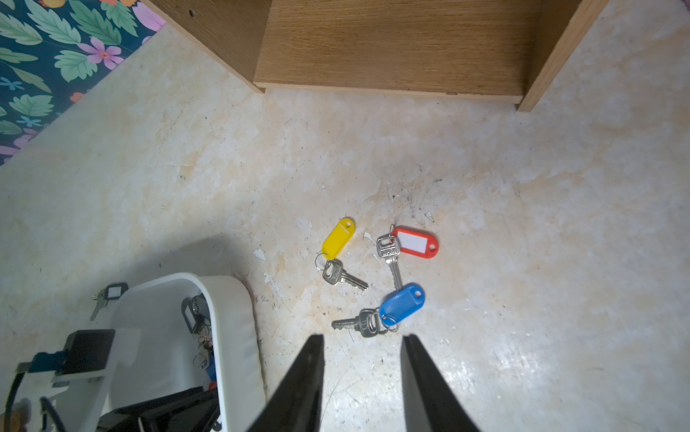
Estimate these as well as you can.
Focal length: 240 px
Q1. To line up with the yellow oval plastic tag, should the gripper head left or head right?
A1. Left.

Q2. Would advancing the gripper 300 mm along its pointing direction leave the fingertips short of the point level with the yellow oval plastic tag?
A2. No.

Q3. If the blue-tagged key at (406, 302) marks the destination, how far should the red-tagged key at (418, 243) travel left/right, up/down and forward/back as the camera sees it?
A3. Left by 12 mm / down by 52 mm / back by 3 mm.

